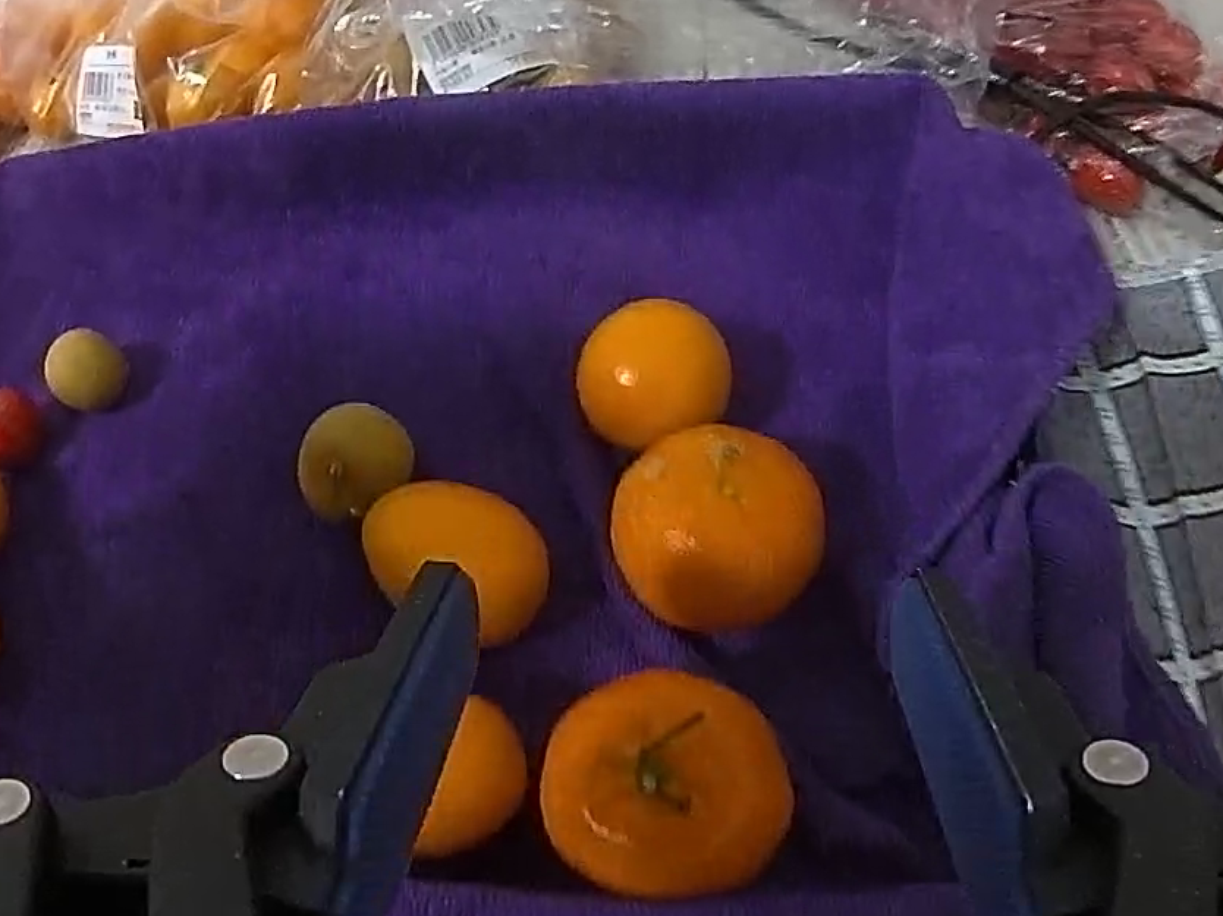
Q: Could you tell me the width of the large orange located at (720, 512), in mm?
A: Approx. 41 millimeters
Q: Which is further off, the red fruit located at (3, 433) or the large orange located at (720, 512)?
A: The red fruit
